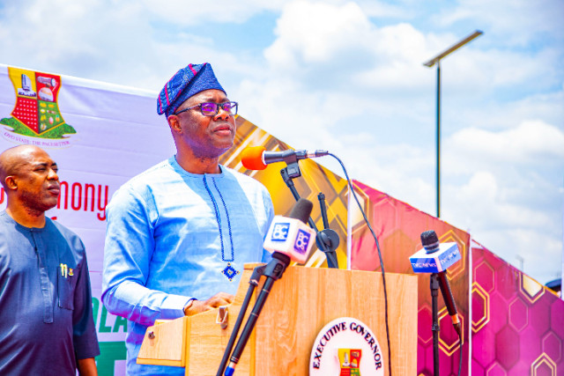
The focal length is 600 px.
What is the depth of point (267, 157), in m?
2.510
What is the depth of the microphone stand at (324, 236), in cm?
222.3
